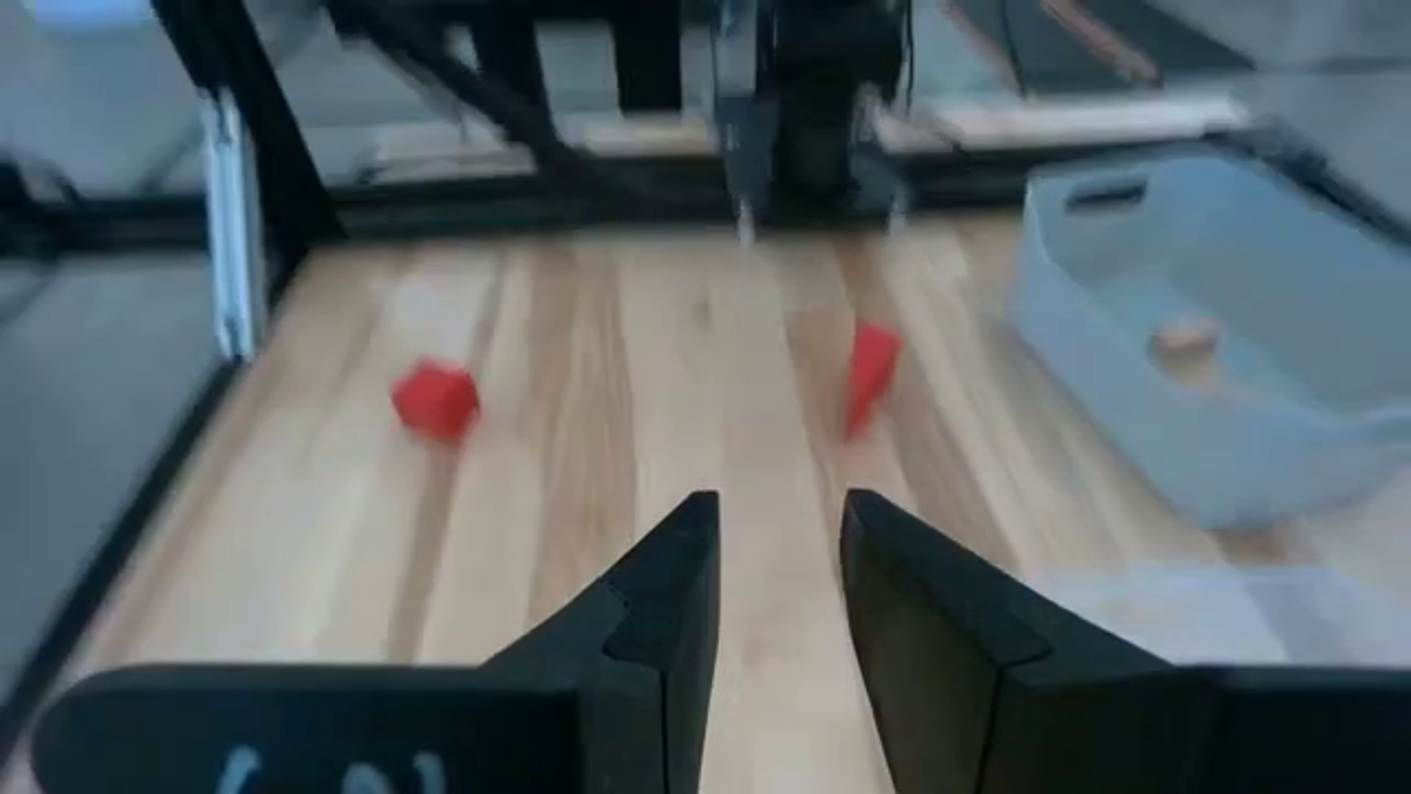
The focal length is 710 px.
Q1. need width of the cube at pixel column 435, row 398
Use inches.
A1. 1.6 inches

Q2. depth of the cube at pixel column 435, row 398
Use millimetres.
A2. 353 millimetres

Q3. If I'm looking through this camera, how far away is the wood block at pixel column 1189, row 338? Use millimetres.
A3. 395 millimetres

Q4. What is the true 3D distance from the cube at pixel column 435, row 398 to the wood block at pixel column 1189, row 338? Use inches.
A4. 16.0 inches

